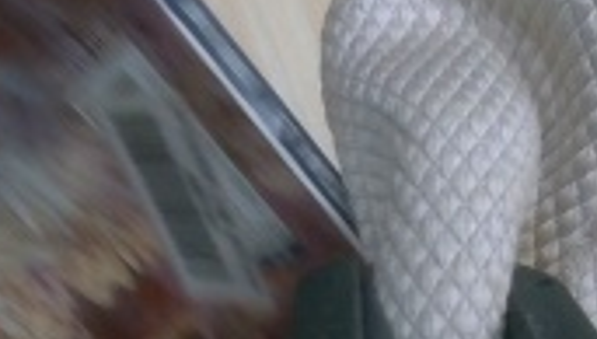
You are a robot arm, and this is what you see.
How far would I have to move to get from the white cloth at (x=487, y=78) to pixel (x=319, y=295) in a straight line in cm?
Measured point to point, the white cloth at (x=487, y=78) and pixel (x=319, y=295) are 3.5 cm apart.

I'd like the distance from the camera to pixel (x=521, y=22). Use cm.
Pixel (x=521, y=22) lies at roughly 9.9 cm from the camera.

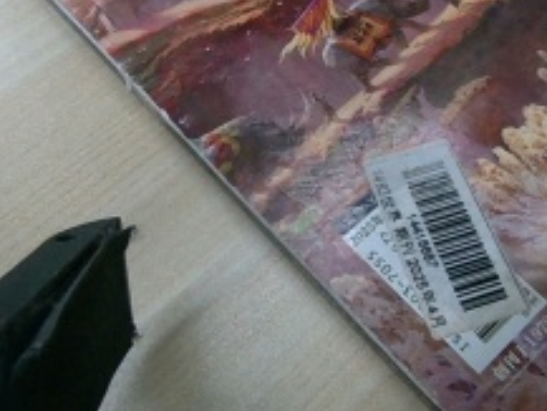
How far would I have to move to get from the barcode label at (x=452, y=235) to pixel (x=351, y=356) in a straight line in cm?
Measured point to point, the barcode label at (x=452, y=235) and pixel (x=351, y=356) are 3.1 cm apart.

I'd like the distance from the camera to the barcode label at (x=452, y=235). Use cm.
The barcode label at (x=452, y=235) lies at roughly 10.6 cm from the camera.

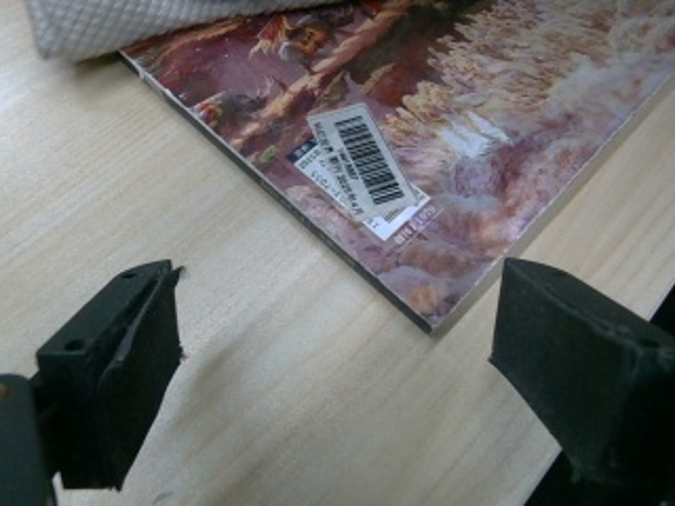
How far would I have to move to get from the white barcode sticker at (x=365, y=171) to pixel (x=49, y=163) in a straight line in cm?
Measured point to point, the white barcode sticker at (x=365, y=171) and pixel (x=49, y=163) are 9.9 cm apart.

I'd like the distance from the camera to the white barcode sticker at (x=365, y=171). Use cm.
The white barcode sticker at (x=365, y=171) lies at roughly 13.4 cm from the camera.

